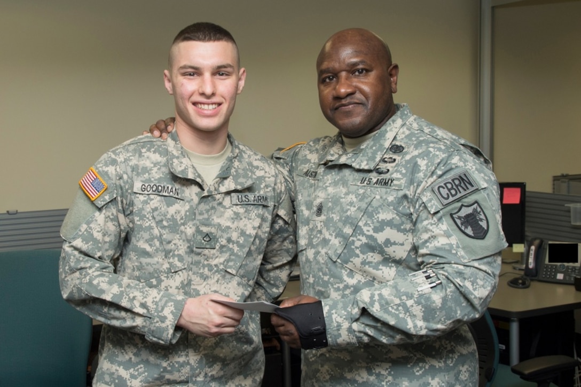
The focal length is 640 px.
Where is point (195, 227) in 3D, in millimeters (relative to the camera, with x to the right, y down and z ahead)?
(-255, 92, 1729)

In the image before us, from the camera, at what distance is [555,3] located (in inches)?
195

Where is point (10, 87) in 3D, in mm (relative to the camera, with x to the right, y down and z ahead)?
(-1503, -570, 3451)

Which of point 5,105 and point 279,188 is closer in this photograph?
point 279,188

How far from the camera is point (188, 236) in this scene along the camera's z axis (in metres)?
1.73

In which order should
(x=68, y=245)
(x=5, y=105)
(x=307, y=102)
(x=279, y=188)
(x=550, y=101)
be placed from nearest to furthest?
(x=68, y=245)
(x=279, y=188)
(x=5, y=105)
(x=307, y=102)
(x=550, y=101)

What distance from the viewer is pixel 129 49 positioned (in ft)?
12.2

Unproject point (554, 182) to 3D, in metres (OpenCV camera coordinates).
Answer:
(1.67, -0.07, 4.07)

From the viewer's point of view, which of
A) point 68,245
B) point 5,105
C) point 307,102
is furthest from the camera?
point 307,102

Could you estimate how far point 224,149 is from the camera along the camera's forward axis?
6.11ft

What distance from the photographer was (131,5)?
3693 millimetres

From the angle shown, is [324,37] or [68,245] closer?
[68,245]

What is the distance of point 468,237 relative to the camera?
1.50 metres

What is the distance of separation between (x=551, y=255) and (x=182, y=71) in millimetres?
2425

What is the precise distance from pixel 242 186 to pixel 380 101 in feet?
1.46

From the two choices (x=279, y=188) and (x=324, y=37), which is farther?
(x=324, y=37)

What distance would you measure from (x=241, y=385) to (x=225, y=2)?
2.74m

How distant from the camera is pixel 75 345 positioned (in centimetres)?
233

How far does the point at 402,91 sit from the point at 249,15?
1.27m

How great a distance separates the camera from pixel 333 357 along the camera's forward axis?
1.72 meters

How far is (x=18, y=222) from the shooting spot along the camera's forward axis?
305 cm

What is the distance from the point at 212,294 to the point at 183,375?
0.28 meters

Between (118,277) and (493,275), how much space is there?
35.9 inches
